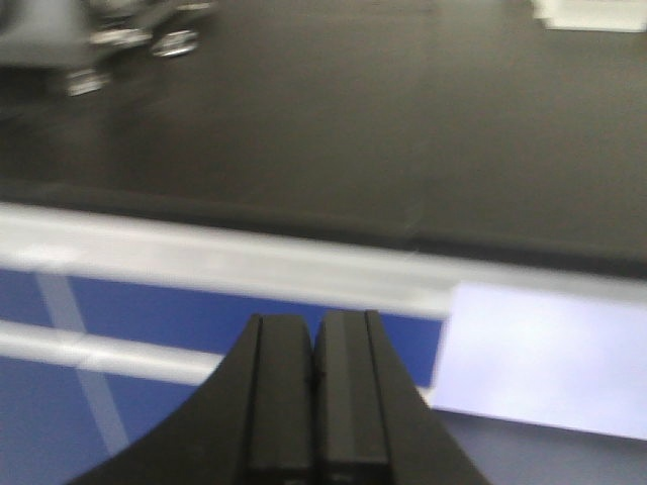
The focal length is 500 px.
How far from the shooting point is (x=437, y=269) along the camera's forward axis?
39.5 centimetres

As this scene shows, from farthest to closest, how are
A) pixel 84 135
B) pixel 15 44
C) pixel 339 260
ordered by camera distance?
pixel 15 44 → pixel 84 135 → pixel 339 260

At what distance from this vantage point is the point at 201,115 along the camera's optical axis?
513mm

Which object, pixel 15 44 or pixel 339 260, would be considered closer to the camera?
pixel 339 260

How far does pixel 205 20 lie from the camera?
799 millimetres

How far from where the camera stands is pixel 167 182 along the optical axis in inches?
16.39

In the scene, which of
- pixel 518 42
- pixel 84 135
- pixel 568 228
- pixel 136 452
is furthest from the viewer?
pixel 518 42

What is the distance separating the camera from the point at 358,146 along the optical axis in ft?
1.505

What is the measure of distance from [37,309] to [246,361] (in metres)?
0.529

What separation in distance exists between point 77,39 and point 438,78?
399 millimetres

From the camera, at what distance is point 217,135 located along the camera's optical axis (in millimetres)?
478

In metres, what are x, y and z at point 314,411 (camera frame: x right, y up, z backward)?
(0.000, -0.032, -0.084)

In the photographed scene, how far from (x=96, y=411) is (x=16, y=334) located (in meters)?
0.142

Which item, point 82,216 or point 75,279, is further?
point 75,279

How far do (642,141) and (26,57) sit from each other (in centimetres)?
62.0

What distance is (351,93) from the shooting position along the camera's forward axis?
1.822 feet

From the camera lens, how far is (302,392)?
8.9 centimetres

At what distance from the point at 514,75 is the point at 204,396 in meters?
0.603

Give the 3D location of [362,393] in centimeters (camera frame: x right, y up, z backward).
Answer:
(0.9, -3.0, -8.6)

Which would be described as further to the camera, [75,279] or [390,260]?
[75,279]

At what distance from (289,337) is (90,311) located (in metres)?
0.481

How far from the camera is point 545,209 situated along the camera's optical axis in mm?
375

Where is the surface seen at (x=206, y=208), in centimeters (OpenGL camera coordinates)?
(-8.5, 1.0, -39.7)
